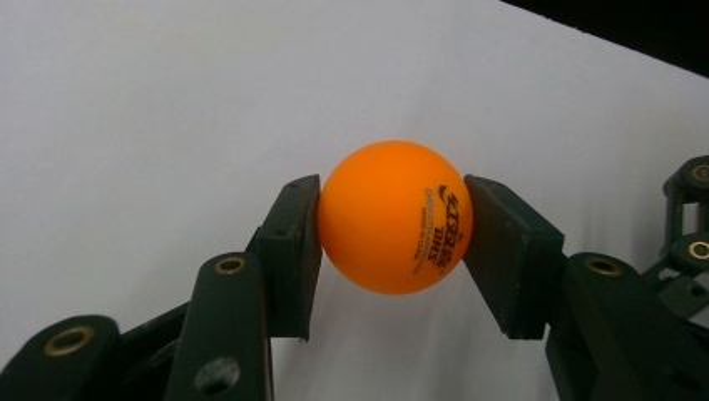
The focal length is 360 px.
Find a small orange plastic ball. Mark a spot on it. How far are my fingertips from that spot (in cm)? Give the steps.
Where the fingertips would meet: at (387, 207), depth ≈ 11.2 cm
Small orange plastic ball: at (397, 219), depth ≈ 7.7 cm
Ahead = object depth - fingertip depth = 7.7 - 11.2 = -3.5 cm
Right of the fingertips ≈ -0.1 cm
Down from the fingertips ≈ 0.2 cm
Total distance = sqrt(ahead^2 + right^2 + down^2) = sqrt((-3.5)^2 + (-0.1)^2 + 0.2^2) = 3.5 cm
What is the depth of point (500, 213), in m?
0.081
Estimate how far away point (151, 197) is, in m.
0.147
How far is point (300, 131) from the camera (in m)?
0.173
